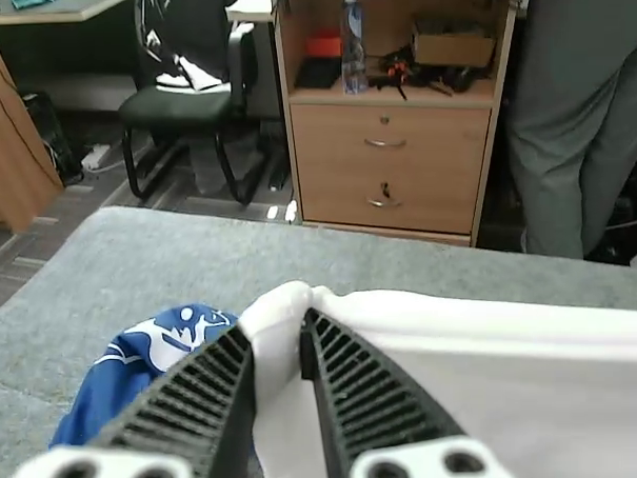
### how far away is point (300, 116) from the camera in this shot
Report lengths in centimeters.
Approximately 124.7 cm

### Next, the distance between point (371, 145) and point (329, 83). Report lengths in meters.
Approximately 0.206 m

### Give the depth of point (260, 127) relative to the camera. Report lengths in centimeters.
Approximately 212.5 cm

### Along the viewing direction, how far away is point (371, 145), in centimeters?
Approximately 124.9 cm

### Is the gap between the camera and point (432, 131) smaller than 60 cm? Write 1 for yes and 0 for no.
0

